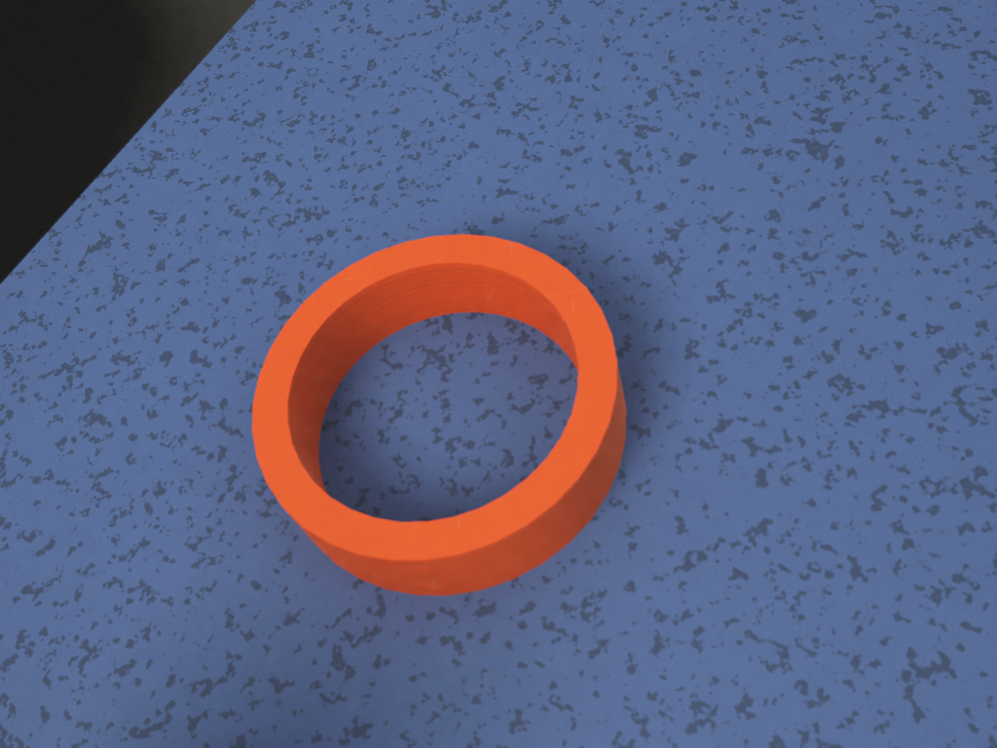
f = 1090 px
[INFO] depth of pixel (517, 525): 252 millimetres
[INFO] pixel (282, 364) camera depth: 289 millimetres
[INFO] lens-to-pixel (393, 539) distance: 256 millimetres
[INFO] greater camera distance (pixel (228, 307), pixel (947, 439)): Pixel (228, 307)
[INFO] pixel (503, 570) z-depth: 265 millimetres
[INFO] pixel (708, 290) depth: 303 millimetres
